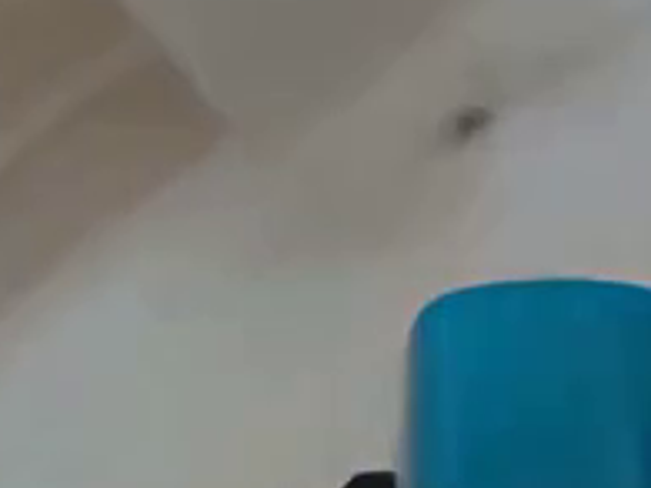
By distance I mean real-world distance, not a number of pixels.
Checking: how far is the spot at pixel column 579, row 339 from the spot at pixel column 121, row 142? about 7 cm
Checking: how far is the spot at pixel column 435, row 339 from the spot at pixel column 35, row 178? about 6 cm
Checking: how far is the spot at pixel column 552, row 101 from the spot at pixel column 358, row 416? about 5 cm
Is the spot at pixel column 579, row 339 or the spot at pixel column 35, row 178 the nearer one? the spot at pixel column 579, row 339
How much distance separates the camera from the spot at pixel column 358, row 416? about 16 cm
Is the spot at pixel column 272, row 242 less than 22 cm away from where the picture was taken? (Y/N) Y
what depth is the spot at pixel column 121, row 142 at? about 14 cm
